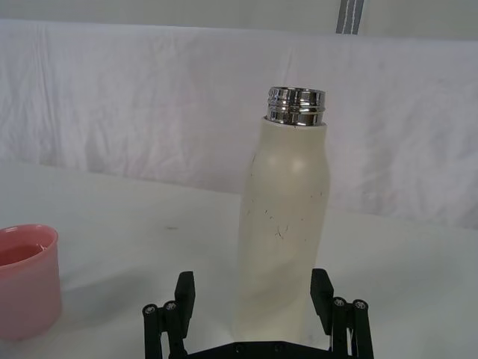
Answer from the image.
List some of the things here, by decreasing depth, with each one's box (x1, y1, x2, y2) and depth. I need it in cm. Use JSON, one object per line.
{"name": "pink cup", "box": [0, 224, 61, 340], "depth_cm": 25.1}
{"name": "cream metal bottle", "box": [234, 88, 329, 343], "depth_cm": 20.1}

